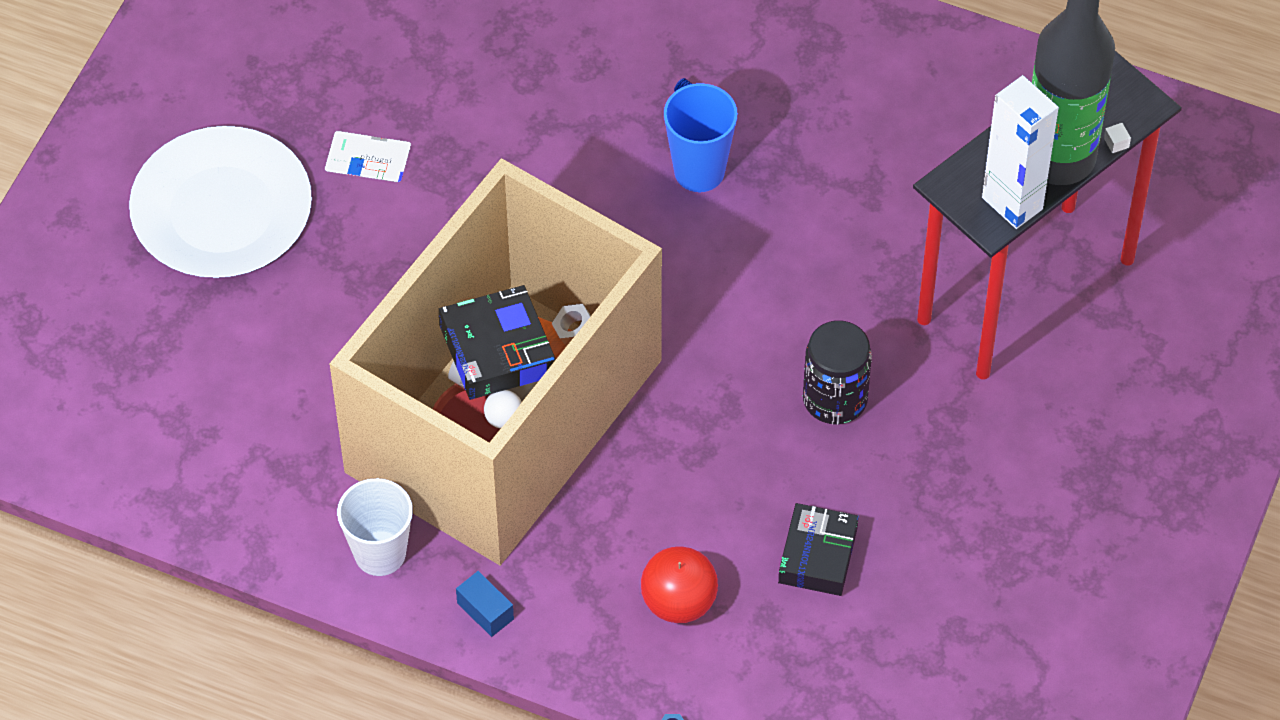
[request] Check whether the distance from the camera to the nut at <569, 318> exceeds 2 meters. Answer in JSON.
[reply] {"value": true}
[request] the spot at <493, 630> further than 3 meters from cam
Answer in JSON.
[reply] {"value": true}
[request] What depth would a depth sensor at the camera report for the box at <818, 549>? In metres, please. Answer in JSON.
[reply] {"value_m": 3.98}
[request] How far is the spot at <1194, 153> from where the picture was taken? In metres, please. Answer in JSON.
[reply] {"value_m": 4.27}
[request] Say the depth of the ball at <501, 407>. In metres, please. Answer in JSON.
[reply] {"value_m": 3.93}
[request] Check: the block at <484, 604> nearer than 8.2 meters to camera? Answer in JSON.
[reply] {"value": true}
